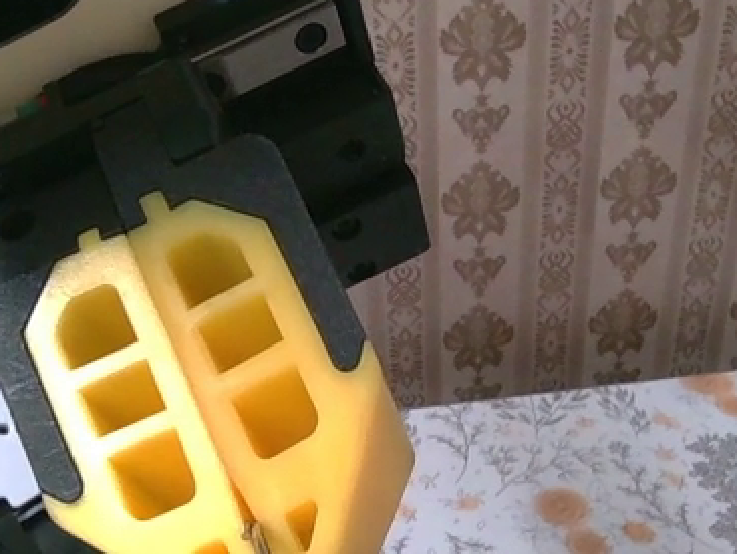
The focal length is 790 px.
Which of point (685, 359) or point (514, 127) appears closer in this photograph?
point (514, 127)

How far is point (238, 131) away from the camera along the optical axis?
15.1 centimetres

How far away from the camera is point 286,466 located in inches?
4.13

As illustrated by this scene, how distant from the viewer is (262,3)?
140 mm

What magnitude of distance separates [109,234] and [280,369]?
0.111 ft

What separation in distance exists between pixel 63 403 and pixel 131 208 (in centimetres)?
3.0

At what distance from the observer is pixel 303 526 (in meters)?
0.10

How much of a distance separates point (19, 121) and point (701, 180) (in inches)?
26.92

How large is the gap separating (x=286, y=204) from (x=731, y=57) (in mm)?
656

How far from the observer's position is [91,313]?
0.12 m

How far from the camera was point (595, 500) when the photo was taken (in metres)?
0.57

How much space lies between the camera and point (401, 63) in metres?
0.64

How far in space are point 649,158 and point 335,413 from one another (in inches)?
25.70

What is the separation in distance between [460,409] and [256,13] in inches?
22.55

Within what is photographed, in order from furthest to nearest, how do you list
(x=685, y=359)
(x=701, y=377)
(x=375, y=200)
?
(x=685, y=359)
(x=701, y=377)
(x=375, y=200)

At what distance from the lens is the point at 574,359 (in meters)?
0.78

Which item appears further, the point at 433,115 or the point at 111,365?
the point at 433,115

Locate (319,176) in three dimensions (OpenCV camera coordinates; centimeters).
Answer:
(-1.0, -2.0, 15.9)

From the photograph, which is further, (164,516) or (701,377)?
(701,377)

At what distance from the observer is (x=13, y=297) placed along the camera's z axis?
0.377 feet

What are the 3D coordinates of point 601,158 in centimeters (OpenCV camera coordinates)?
(19.9, -10.1, 69.3)

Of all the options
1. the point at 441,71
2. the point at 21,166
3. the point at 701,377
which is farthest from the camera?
the point at 701,377

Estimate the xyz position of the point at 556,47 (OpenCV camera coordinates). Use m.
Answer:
(0.150, -0.182, 0.649)
